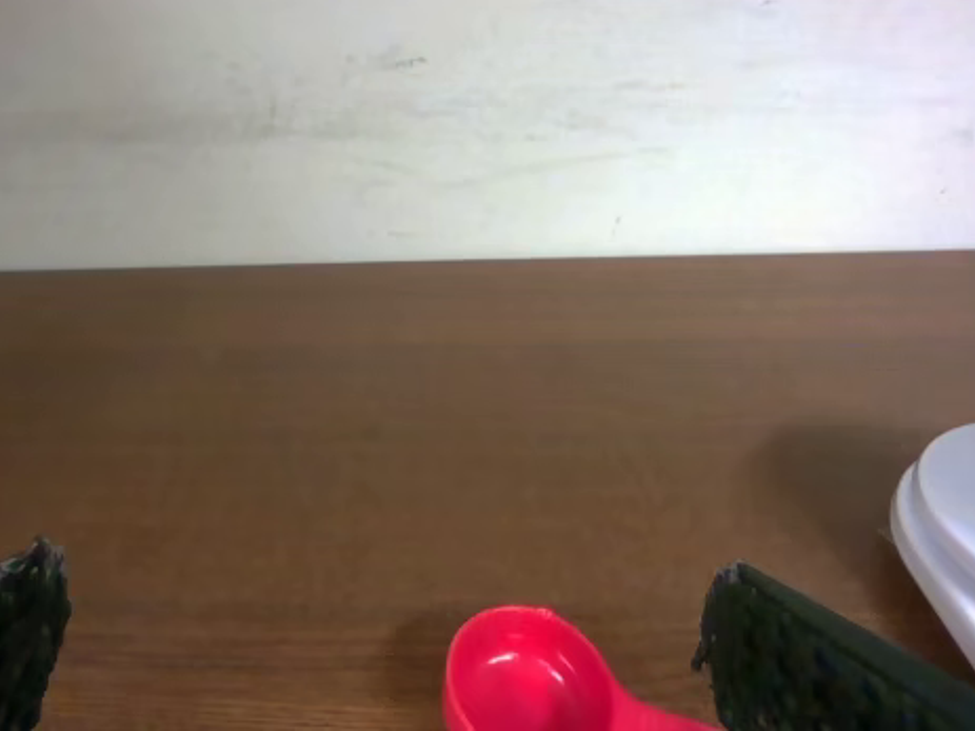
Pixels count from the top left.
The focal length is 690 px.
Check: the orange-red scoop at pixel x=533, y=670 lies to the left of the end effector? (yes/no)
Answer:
no
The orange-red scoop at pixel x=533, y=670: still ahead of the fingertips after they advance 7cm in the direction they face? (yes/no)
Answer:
yes
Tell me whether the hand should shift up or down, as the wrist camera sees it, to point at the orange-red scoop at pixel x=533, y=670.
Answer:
down
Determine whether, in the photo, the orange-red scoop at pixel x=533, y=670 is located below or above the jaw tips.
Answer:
below
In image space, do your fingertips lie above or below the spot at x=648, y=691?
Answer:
above
